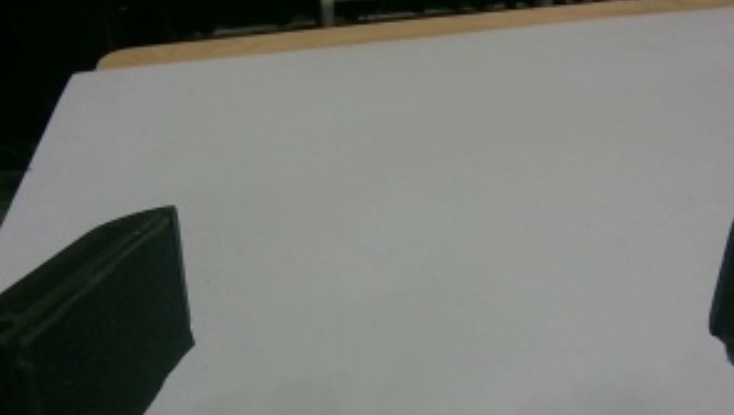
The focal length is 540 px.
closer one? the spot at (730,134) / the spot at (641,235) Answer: spot at (641,235)
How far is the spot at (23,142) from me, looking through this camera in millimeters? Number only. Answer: 1349
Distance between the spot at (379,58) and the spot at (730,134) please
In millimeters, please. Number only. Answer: 238
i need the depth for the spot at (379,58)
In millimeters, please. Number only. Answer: 403
